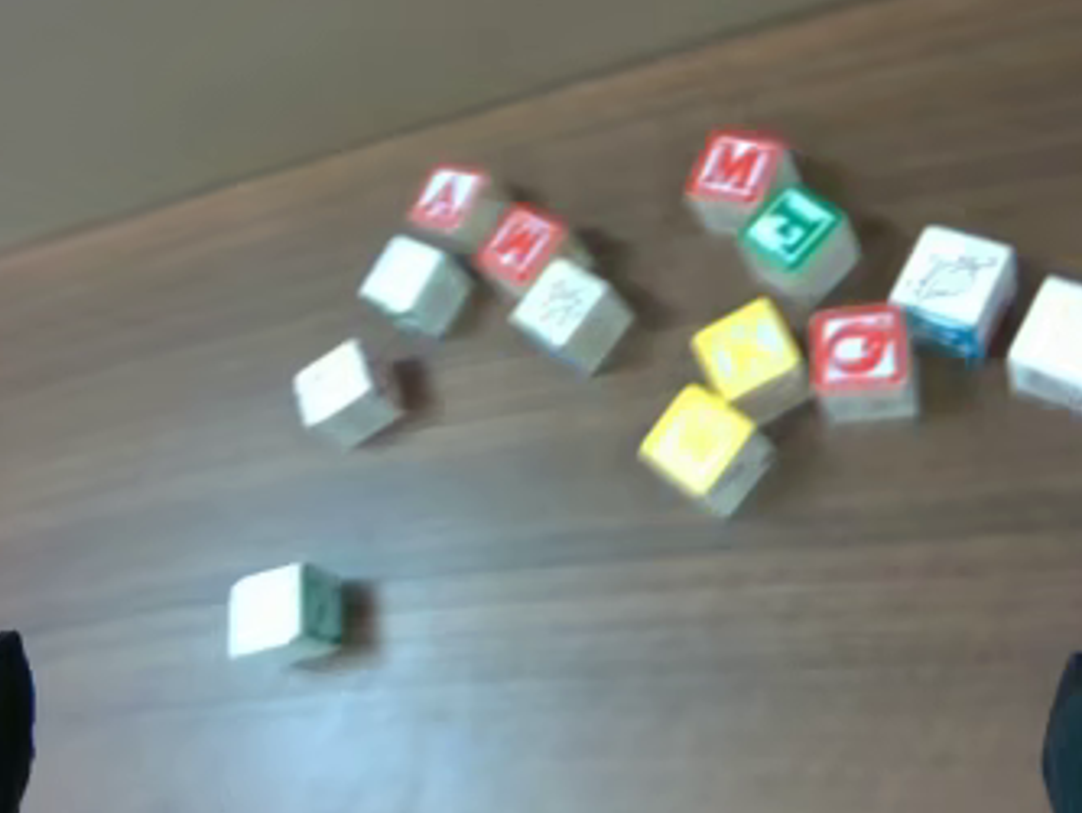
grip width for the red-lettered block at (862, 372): 3.2 centimeters
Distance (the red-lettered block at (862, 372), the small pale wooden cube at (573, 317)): 11.2 centimeters
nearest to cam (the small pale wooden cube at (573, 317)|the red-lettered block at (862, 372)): The red-lettered block
